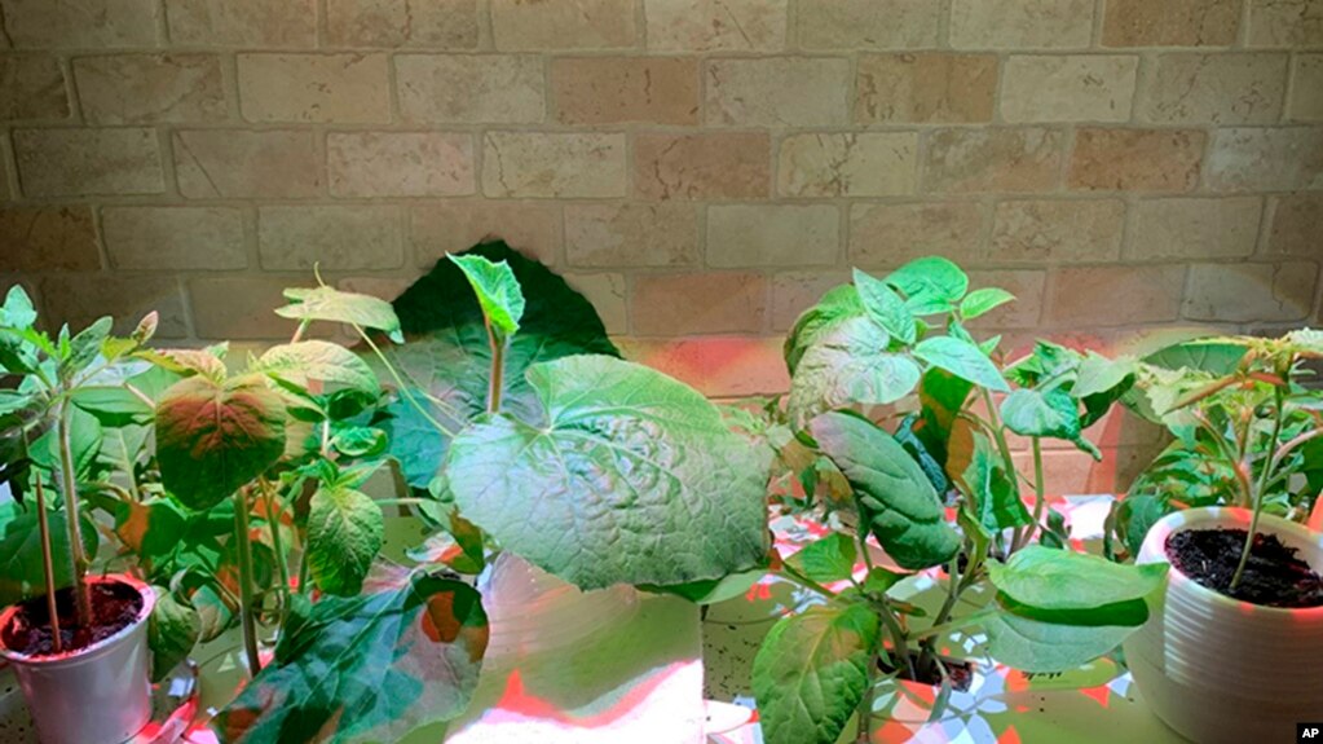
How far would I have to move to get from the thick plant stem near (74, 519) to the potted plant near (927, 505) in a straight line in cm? 53.2
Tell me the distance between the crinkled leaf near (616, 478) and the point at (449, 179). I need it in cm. 42.2
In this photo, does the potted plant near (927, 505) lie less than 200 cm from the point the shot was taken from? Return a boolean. true
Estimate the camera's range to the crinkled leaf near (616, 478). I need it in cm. 91.9
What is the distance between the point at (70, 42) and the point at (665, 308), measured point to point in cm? 52.3
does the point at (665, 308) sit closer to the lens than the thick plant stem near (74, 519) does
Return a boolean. false
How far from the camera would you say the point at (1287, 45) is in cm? 125.5
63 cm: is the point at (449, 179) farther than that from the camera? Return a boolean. true
